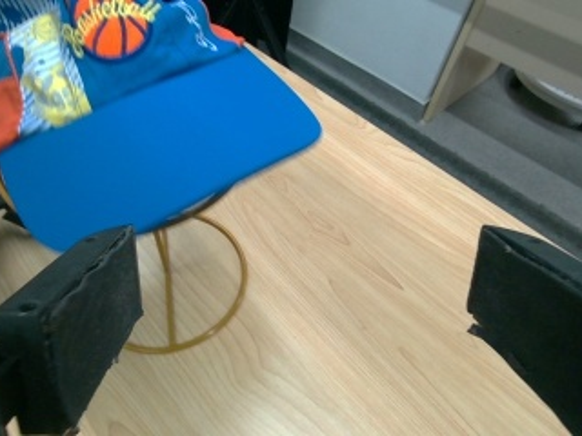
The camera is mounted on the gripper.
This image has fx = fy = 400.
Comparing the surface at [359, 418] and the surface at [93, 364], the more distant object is the surface at [359, 418].
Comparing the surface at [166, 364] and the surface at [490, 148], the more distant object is the surface at [490, 148].
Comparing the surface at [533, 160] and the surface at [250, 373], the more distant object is the surface at [533, 160].
